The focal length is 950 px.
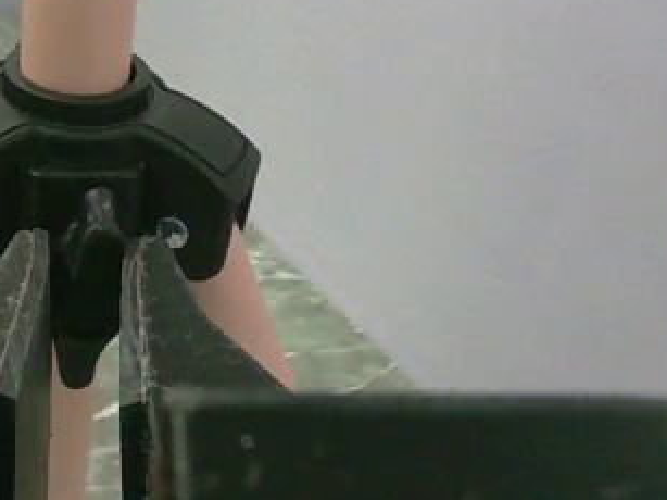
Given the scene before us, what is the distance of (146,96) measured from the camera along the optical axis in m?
0.155

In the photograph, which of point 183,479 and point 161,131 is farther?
point 161,131

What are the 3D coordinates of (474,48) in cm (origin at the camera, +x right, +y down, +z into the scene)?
(6.9, -10.2, 49.0)

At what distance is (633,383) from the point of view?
465 mm

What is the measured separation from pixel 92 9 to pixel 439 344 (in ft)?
1.399

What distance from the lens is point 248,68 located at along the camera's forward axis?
2.091 feet

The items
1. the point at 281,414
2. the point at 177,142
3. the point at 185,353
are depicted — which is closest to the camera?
the point at 281,414

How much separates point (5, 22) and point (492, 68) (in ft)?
1.739

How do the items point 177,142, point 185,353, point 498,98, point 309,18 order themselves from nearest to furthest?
point 185,353
point 177,142
point 498,98
point 309,18

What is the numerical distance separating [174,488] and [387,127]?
51.7cm

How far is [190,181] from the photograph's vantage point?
0.150 metres

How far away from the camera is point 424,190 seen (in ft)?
1.760

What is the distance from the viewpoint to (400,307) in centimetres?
56.7

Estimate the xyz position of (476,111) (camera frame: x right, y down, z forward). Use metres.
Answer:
(0.070, -0.071, 0.499)

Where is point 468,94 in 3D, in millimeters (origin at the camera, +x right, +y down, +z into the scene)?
(67, -80, 500)

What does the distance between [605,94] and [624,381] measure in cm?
12.9

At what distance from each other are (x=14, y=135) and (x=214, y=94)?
541 mm

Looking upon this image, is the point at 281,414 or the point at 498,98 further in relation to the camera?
the point at 498,98

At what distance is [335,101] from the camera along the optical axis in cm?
57.9

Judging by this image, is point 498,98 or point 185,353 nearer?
point 185,353

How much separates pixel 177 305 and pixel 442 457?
0.261 ft

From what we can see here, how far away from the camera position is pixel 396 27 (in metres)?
0.529

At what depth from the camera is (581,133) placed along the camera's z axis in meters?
0.457
